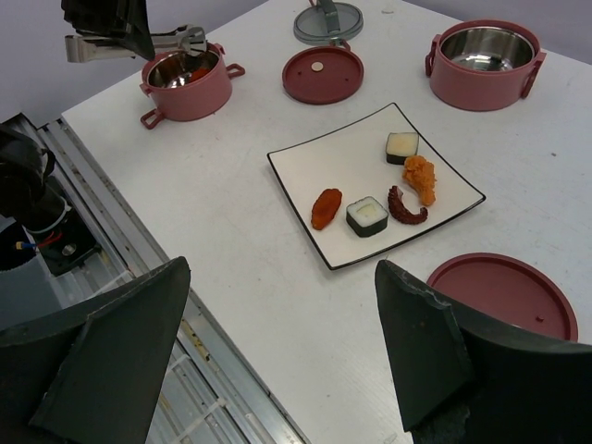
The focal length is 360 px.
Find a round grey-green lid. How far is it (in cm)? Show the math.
Position in the image: (317, 27)
Opposite edges: (294, 26), (362, 16)
Apparent span = √((362 − 294)² + (26 − 16)²) = 69 px
Real span ≈ 14.0 cm
Depth = focal length × real span / apparent span = 360 × 14.0 / 69 = 73.0 cm
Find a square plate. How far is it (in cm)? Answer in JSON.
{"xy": [346, 159], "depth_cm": 52.2}
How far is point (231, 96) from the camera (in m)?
0.661
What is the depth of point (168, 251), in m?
0.487
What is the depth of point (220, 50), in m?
0.634
